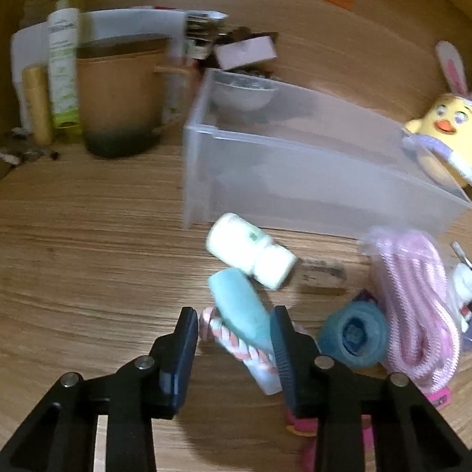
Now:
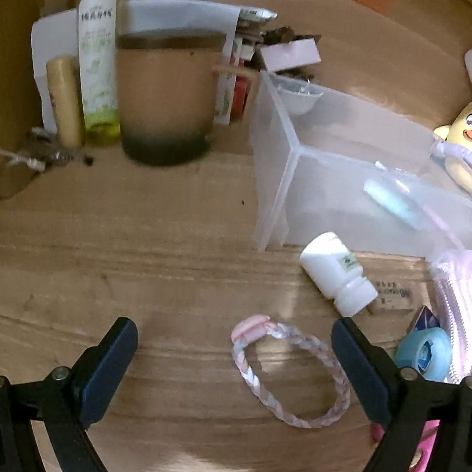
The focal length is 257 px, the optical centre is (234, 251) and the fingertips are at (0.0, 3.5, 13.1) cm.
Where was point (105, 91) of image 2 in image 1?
[69, 94]
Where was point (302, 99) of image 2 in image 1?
[255, 94]
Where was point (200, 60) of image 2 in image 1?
[143, 63]
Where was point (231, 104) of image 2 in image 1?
[185, 101]
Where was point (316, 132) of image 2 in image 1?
[271, 125]
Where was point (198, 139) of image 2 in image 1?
[145, 134]
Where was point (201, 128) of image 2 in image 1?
[148, 124]
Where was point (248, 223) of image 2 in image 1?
[175, 204]
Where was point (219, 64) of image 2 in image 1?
[161, 65]
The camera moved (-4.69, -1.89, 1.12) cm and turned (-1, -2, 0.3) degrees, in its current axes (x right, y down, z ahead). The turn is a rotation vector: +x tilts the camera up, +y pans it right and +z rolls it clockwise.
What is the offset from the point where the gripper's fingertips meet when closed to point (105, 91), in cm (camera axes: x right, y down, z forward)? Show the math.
Match in image 1: (69, 94)
Lens distortion: too large to triangulate
Depth: about 17.9 cm
Right of the camera: about -11.9 cm
Down from the camera: about -14.7 cm
Offset = (right, down, depth) - fingertips = (-11.9, -14.7, 17.9) - (0.0, 3.5, 13.1) = (-11.9, -18.2, 4.8) cm
If I closed now, would that point be between the fingertips? no
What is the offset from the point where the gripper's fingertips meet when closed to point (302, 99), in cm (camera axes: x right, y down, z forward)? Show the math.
Match in image 1: (255, 94)
Lens distortion: too large to triangulate
Depth: about 22.5 cm
Right of the camera: about 7.0 cm
Down from the camera: about -15.7 cm
Offset = (right, down, depth) - fingertips = (7.0, -15.7, 22.5) - (0.0, 3.5, 13.1) = (7.0, -19.2, 9.4) cm
If I closed now, would that point be between the fingertips? no
